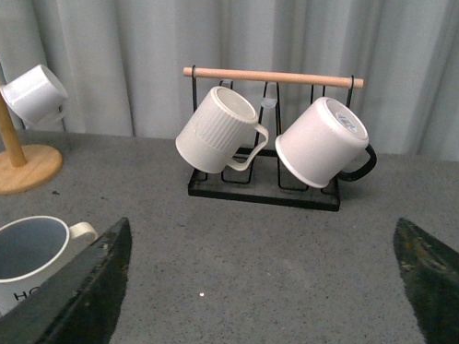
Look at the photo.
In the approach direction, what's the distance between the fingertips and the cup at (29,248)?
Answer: Around 197 millimetres forward.
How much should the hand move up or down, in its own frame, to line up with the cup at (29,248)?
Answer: Move the gripper 213 millimetres down.
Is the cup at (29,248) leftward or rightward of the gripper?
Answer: Confirmed: left.
